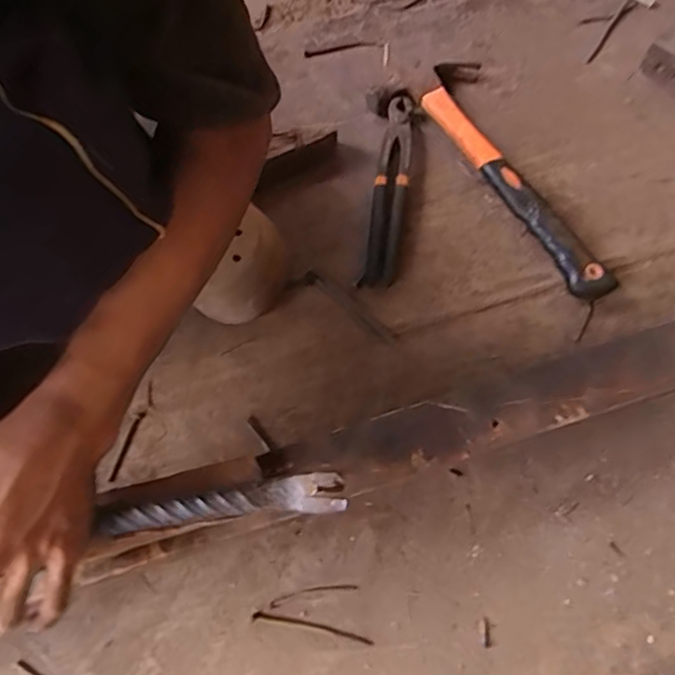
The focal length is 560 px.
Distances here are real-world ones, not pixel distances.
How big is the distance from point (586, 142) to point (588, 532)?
1.354ft

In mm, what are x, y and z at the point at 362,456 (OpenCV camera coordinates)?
(18, 88, 413)

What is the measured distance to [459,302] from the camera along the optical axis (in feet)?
1.859

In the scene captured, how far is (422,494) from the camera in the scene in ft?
1.662

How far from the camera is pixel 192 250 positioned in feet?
1.136

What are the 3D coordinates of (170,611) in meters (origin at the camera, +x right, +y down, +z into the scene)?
(-0.143, 0.236, 0.481)

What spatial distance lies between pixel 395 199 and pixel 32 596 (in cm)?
46.8

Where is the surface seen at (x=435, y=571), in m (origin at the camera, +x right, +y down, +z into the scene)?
(0.086, 0.204, 0.489)

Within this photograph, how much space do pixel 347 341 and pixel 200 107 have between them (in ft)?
0.991

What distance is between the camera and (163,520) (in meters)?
0.352

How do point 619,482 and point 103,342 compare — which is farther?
point 619,482

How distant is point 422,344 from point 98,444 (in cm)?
31.8

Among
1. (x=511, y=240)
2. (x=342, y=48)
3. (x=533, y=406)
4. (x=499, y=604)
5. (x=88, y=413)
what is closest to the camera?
(x=88, y=413)

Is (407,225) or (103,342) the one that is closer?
(103,342)

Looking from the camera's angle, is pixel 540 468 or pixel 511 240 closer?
pixel 540 468

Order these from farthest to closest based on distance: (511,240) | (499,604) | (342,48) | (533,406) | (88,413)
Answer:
(342,48), (511,240), (499,604), (533,406), (88,413)

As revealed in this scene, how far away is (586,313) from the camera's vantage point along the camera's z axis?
0.566 metres

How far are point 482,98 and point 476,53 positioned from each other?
0.179ft

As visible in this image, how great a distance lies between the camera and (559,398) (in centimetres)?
42.7

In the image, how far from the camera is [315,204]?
0.604m

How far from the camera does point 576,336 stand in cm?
55.6

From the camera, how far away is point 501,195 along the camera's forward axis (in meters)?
0.590

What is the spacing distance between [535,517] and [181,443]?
1.081 feet
